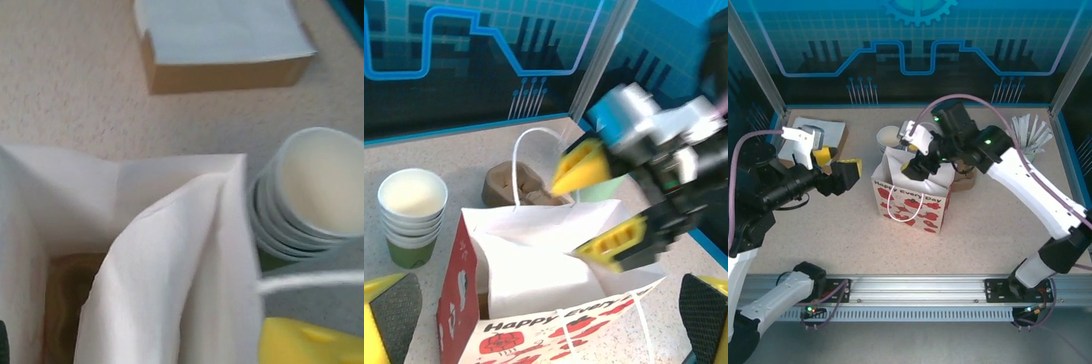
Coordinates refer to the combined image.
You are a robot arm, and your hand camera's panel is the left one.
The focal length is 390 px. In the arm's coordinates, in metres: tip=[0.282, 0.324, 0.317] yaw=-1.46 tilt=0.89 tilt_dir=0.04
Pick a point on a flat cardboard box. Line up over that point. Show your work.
Flat cardboard box: pixel (223, 62)
Where the gripper would land: (102, 361)
Error right in the picture ~ 0.137 m
Error up in the picture ~ 0.328 m
Picture right, in the arm's axes = (cos(yaw), sin(yaw)) = (cos(-1.46), sin(-1.46)) = (0.111, -0.994)
Picture up, in the arm's axes = (-sin(yaw), cos(yaw)) = (0.994, 0.111)
Move = error right * picture right + error up * picture up = 0.137 * (0.111, -0.994) + 0.328 * (0.994, 0.111) = (0.341, -0.100) m
Target = tip + move = (0.282, 0.324) + (0.341, -0.100) = (0.623, 0.224) m
Distance to move = sqrt(0.341**2 + (-0.100)**2) = 0.355 m
Lined up before the move (within 0.02 m)? 0.355 >= 0.02, so no
